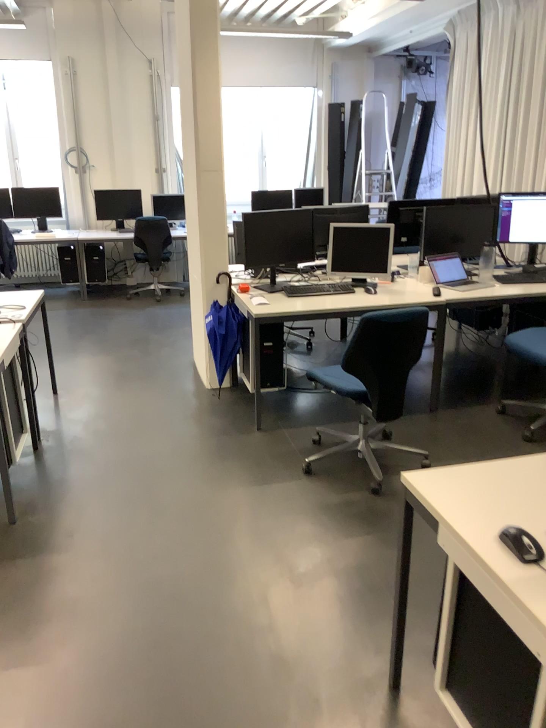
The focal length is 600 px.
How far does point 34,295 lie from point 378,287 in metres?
2.20

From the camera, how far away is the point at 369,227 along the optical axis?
4.02m

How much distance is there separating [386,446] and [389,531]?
82 centimetres

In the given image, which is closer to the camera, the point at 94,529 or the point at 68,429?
the point at 94,529

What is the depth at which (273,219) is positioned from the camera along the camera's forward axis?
3.96 m

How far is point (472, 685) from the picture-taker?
146 centimetres

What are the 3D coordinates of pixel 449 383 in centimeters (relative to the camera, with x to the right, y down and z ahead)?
(126, 20, 427)

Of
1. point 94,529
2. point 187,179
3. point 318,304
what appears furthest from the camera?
point 187,179

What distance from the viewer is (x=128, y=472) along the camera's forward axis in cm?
315

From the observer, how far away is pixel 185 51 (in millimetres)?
3680

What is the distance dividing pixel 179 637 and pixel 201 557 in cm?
44

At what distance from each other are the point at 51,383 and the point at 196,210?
1604 millimetres

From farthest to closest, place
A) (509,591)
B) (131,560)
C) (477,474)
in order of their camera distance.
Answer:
1. (131,560)
2. (477,474)
3. (509,591)

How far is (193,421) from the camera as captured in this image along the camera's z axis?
3783mm

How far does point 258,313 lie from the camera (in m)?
3.54

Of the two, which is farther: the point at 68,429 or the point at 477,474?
the point at 68,429

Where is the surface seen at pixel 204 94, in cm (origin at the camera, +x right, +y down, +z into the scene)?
(-41, -162, 372)

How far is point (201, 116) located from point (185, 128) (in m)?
0.13

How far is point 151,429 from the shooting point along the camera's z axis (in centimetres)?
366

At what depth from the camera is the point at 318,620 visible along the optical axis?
6.95 ft

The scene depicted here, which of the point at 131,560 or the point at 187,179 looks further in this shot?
the point at 187,179

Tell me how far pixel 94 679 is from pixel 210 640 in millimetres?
384

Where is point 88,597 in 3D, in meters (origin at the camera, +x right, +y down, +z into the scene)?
(-0.68, 0.89, 2.24)
